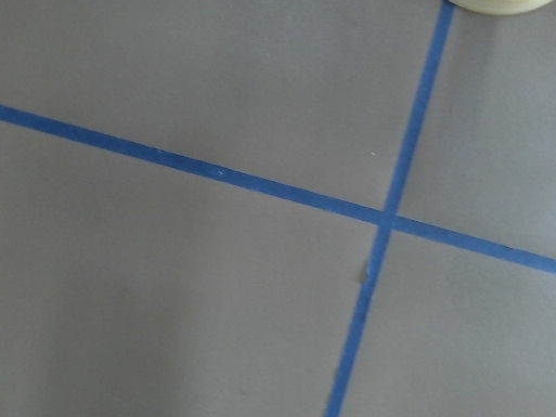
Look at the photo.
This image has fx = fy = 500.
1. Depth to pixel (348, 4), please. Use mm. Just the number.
345
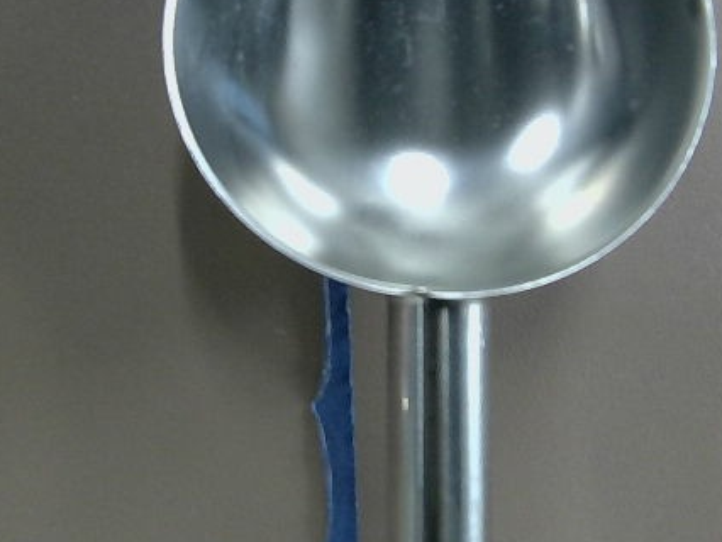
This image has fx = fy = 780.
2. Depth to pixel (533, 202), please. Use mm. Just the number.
141
